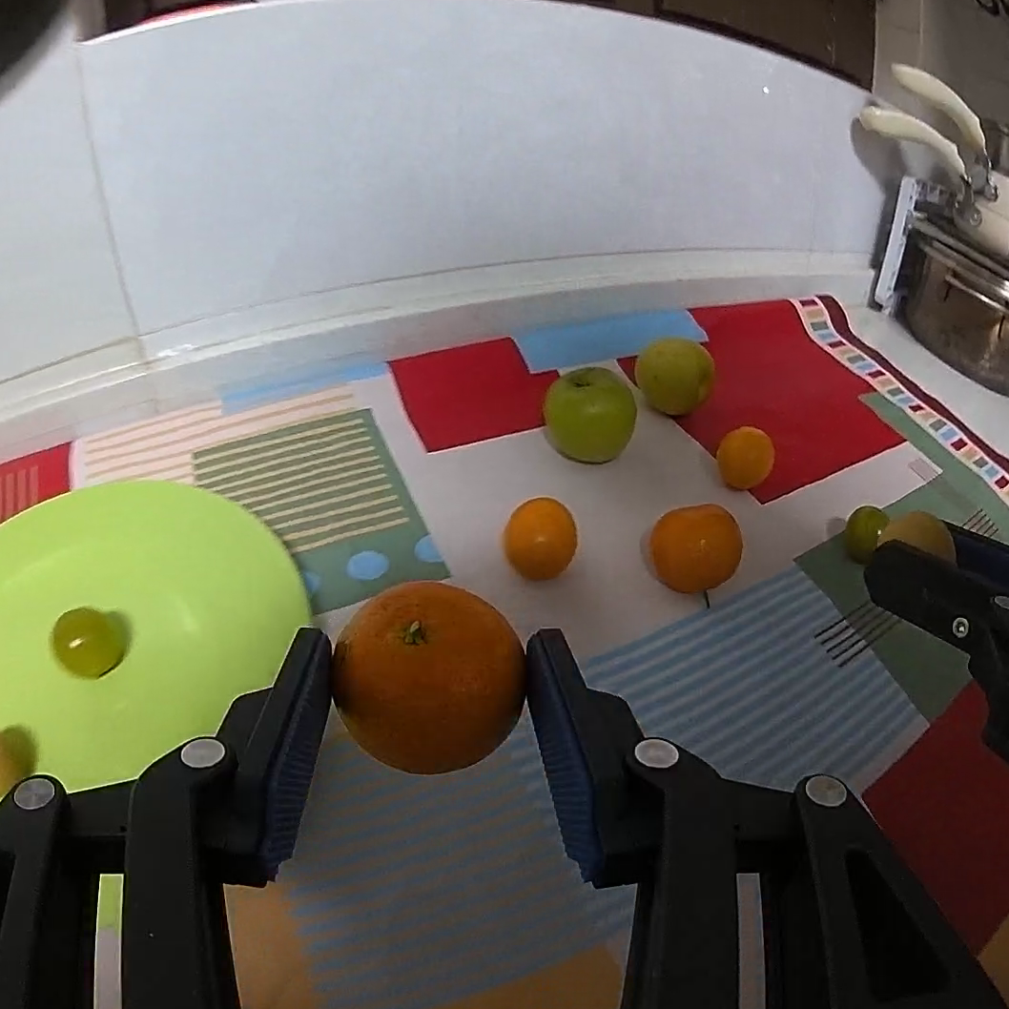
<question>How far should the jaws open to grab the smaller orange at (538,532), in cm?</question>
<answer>Just about 3.2 cm.</answer>
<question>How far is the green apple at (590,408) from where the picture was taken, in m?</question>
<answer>Around 0.281 m.</answer>
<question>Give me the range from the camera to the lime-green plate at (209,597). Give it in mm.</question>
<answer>The depth is 232 mm.</answer>
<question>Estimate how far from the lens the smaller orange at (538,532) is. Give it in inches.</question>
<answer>It's 9.3 in away.</answer>
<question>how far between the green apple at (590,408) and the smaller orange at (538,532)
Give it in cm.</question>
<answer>~8.2 cm</answer>
